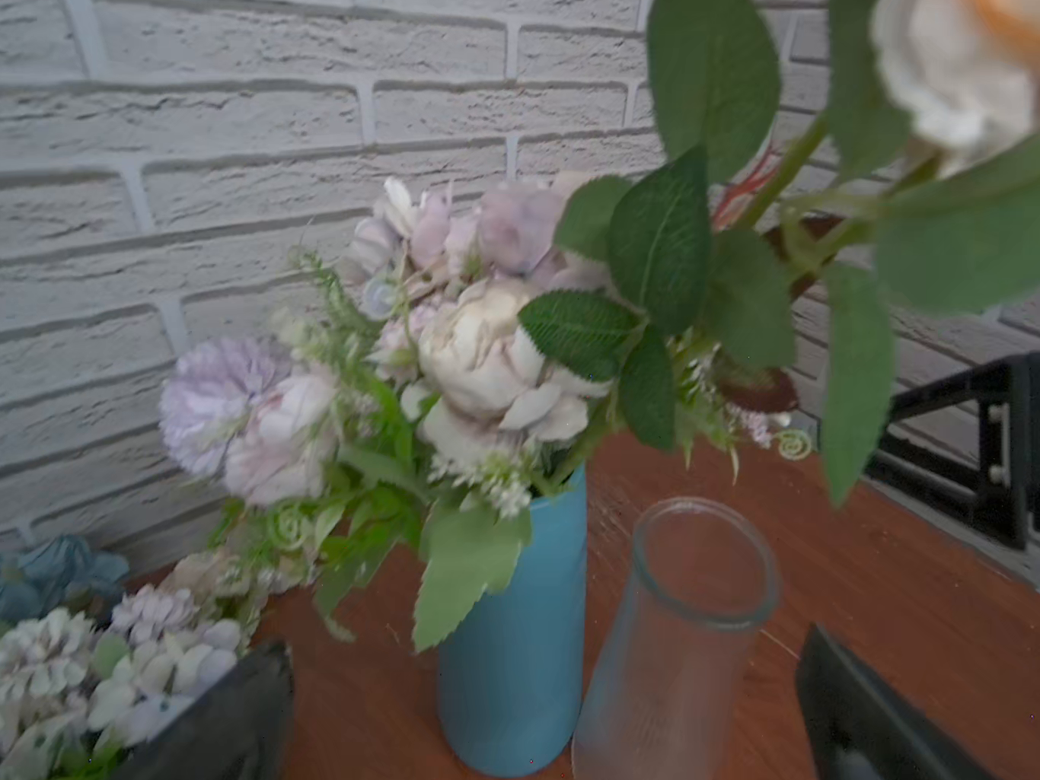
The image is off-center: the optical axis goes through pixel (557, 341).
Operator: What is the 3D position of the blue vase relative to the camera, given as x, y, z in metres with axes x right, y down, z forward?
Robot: (-0.019, 0.145, 0.277)
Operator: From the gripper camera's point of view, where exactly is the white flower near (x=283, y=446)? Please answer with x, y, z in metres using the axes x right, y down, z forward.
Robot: (-0.086, 0.025, 0.168)
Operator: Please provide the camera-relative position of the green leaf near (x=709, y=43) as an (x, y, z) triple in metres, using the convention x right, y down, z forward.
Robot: (0.039, -0.072, 0.122)
